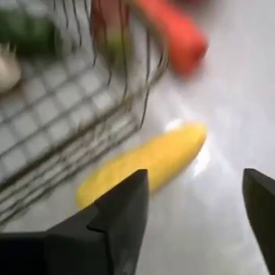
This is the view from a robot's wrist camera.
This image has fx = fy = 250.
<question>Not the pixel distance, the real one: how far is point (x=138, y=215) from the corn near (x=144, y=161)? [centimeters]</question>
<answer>about 12.6 centimeters</answer>
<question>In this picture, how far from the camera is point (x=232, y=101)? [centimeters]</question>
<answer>about 24.1 centimeters</answer>
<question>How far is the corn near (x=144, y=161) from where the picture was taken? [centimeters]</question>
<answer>about 21.2 centimeters</answer>
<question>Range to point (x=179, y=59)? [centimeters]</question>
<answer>about 23.3 centimeters</answer>
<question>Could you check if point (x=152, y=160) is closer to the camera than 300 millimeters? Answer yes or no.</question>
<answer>yes</answer>
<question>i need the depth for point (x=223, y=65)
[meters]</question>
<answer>about 0.252 meters</answer>
